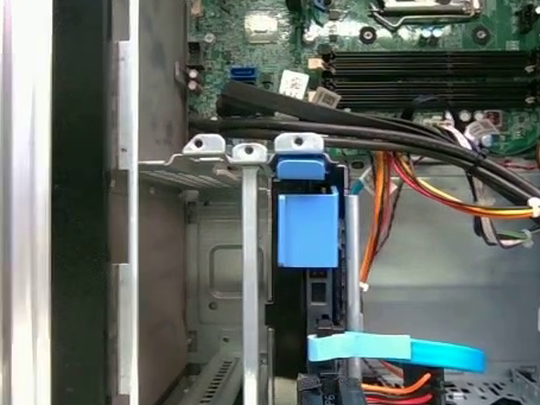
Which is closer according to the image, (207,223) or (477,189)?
(477,189)

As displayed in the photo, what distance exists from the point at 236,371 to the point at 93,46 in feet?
0.661

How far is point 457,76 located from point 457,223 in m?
0.099

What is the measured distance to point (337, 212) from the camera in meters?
0.169

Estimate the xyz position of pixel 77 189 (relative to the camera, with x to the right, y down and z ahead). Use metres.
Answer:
(-0.063, -0.004, 0.157)

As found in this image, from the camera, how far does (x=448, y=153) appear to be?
9.56 inches

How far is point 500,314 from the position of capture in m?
0.310

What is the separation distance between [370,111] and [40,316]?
10.57 inches

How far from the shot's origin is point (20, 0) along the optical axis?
1.136ft

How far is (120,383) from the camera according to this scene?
6.33 inches

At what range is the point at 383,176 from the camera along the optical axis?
25.1 cm

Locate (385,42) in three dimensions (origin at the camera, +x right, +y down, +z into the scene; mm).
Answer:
(77, -106, 309)

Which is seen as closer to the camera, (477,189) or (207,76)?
(477,189)

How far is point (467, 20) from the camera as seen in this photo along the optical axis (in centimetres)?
30.4

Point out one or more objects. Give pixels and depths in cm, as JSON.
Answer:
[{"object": "disk", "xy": [306, 228], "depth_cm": 16.7}]

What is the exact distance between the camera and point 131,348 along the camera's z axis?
0.162 m

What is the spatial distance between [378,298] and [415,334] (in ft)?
0.117

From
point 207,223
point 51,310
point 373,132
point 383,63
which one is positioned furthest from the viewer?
point 207,223
